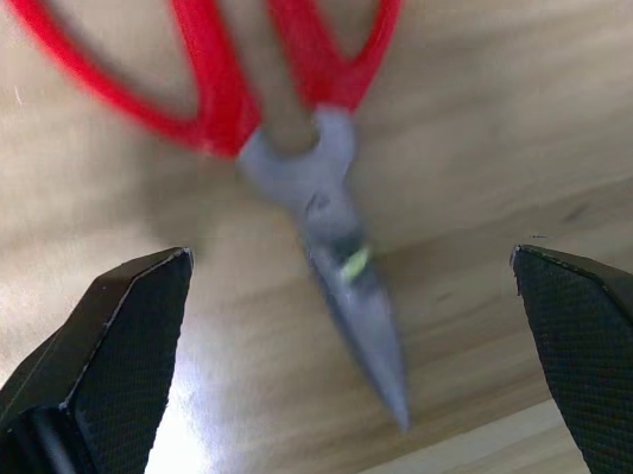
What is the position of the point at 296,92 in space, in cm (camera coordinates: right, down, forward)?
(-0.5, -3.5, 11.2)

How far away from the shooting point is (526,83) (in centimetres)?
12.5

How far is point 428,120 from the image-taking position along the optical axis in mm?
121

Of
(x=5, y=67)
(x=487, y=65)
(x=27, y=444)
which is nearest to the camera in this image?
(x=27, y=444)

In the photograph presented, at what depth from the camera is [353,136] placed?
117 millimetres

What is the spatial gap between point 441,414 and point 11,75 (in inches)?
5.59

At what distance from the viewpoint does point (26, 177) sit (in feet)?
0.340

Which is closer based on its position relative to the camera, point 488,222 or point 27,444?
point 27,444

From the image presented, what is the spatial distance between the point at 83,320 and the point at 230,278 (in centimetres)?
5.1

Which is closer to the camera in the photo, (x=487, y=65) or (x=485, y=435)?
(x=487, y=65)

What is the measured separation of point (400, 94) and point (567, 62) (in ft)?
0.164

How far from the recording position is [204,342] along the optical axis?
12.0 centimetres

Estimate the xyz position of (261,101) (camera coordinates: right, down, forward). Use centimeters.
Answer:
(-1.3, -3.2, 11.1)

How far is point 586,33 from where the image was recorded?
12.7 cm

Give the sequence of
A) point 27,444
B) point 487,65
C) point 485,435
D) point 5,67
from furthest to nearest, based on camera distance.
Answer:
point 485,435, point 487,65, point 5,67, point 27,444

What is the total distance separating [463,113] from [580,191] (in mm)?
45

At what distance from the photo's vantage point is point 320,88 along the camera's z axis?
111 millimetres

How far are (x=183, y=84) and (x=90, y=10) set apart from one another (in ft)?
0.082

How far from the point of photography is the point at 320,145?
114 millimetres

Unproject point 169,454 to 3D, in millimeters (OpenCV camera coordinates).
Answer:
(-39, 57, 123)

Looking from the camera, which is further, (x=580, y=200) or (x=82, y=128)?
(x=580, y=200)

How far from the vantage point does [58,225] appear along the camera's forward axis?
107 millimetres
